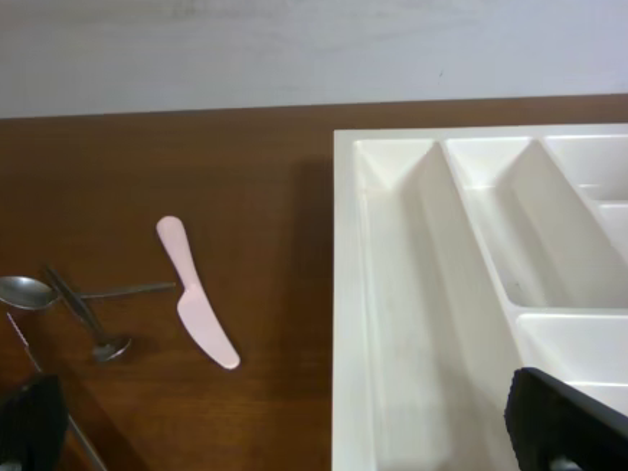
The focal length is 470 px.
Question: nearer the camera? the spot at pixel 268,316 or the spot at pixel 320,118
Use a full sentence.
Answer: Weighing the spot at pixel 268,316 against the spot at pixel 320,118 for camera distance, the nearer is the spot at pixel 268,316.

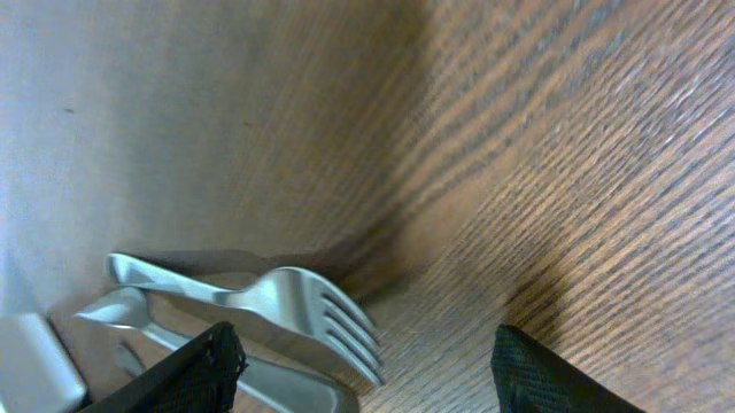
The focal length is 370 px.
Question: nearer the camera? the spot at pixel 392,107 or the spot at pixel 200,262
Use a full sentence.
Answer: Weighing the spot at pixel 392,107 against the spot at pixel 200,262 for camera distance, the nearer is the spot at pixel 392,107.

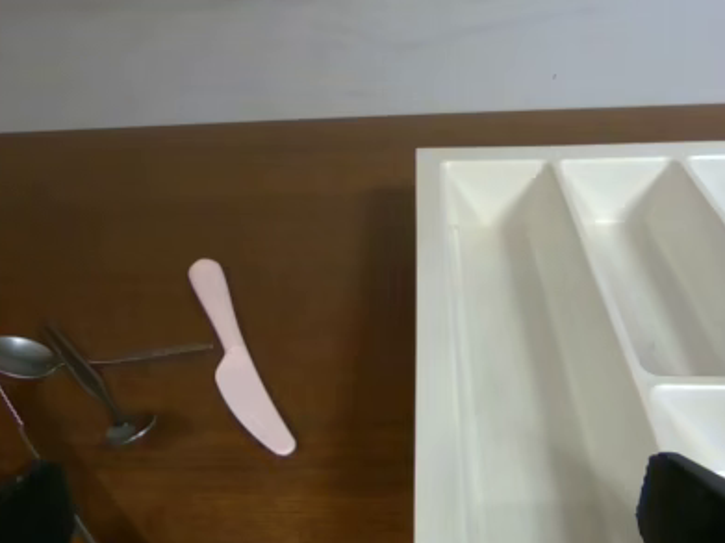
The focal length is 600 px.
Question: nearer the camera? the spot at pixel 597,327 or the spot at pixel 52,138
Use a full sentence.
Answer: Weighing the spot at pixel 597,327 against the spot at pixel 52,138 for camera distance, the nearer is the spot at pixel 597,327.

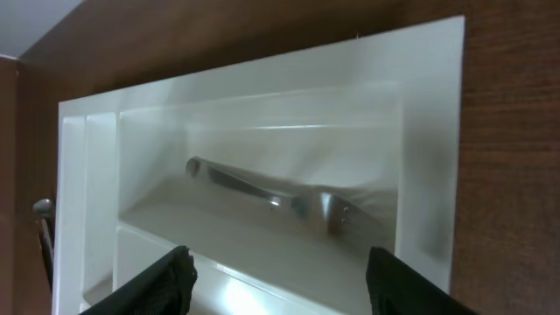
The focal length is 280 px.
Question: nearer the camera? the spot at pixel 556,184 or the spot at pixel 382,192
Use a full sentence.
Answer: Weighing the spot at pixel 556,184 against the spot at pixel 382,192 for camera distance, the nearer is the spot at pixel 556,184.

